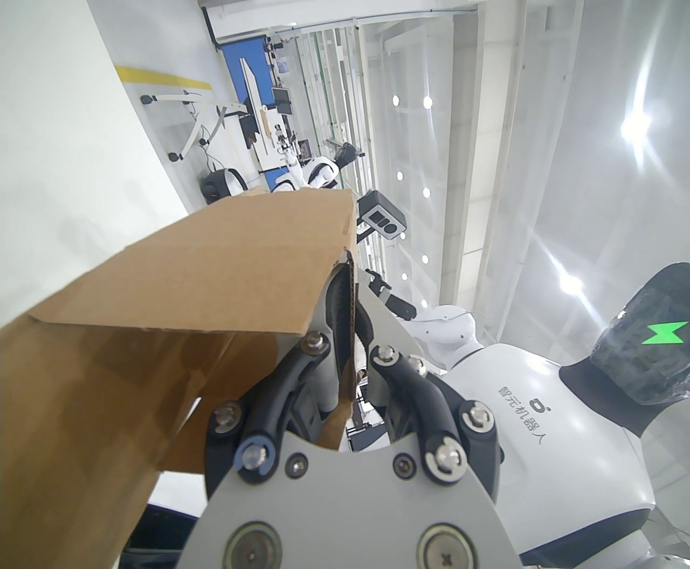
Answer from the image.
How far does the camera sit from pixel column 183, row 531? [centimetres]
roughly 56.2 cm
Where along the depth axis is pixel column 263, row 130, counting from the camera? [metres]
roughly 1.887 m
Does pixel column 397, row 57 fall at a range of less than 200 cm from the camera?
no
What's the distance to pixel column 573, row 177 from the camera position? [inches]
roughly 137.6 in
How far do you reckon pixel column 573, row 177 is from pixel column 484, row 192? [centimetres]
roughly 137.0 cm
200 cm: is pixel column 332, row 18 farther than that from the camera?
yes
